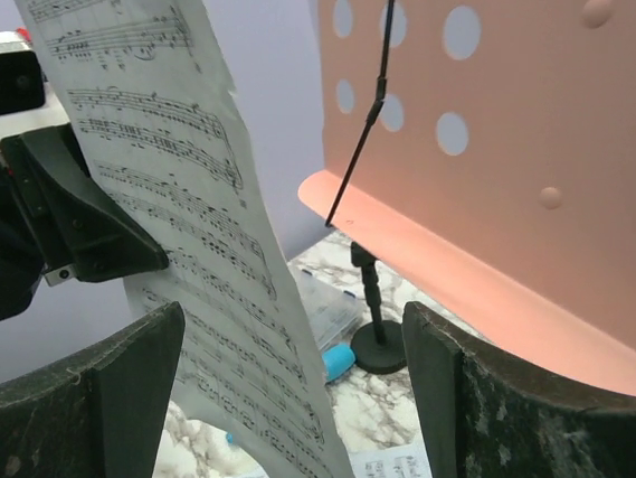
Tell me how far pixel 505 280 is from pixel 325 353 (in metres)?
0.54

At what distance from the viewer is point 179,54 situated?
162mm

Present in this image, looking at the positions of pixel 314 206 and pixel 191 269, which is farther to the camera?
pixel 314 206

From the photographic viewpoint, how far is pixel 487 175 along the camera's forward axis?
193 mm

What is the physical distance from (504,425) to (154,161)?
0.19m

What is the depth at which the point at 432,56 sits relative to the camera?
0.20 meters

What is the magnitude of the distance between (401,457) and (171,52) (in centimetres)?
58.2

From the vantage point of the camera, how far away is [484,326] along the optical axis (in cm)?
18.9

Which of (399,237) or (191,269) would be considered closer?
(191,269)

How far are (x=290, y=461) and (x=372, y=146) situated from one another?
0.607 feet

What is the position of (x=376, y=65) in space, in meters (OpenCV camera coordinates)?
(0.030, -0.091, 0.233)

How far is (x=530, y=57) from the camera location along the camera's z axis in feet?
0.52

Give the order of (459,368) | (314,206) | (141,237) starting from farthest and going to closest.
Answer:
(314,206), (141,237), (459,368)

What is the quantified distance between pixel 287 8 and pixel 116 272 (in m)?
0.75

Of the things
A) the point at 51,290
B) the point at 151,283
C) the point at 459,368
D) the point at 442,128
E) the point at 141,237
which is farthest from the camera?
the point at 51,290

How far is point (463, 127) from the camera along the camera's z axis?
19.6 centimetres

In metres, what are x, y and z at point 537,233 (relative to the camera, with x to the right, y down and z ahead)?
(0.090, -0.002, 0.181)

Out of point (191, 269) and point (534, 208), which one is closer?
point (534, 208)

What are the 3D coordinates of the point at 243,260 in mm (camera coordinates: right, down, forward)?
(-33, 9, 190)

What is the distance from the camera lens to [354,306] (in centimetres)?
79.3

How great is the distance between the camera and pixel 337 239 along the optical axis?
1039mm

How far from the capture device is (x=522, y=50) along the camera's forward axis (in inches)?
6.32

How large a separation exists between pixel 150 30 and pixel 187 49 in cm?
2.1
